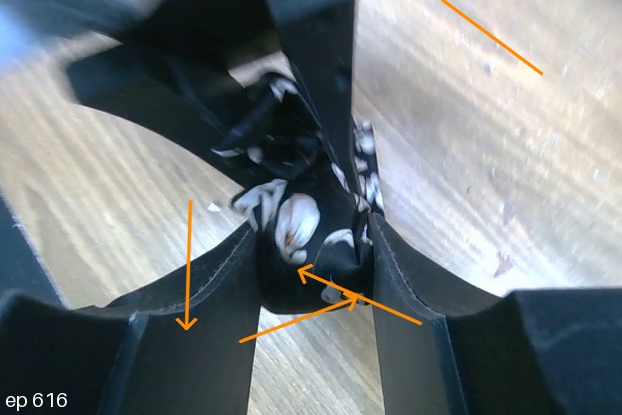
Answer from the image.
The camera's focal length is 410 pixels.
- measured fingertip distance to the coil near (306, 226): 2 cm
